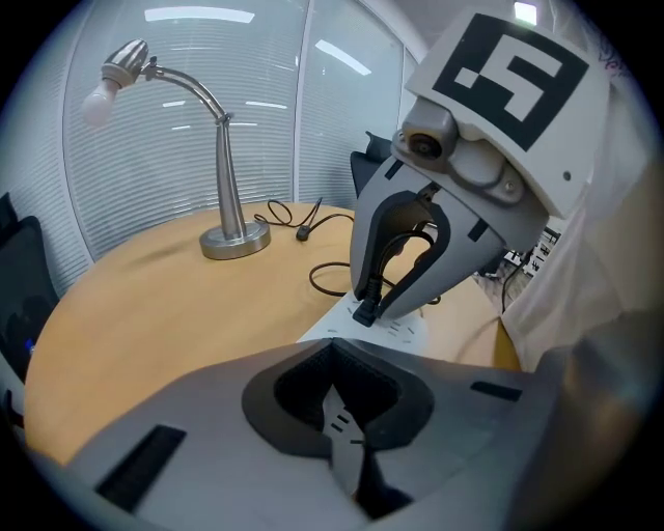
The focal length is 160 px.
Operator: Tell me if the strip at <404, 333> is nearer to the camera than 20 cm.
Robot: Yes
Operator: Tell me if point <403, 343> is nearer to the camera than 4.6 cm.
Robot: No
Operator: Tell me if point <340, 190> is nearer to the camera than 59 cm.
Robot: No
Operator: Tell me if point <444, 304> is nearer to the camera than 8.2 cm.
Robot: No
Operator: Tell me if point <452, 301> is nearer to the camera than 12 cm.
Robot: No
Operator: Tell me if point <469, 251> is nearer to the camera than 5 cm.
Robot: No
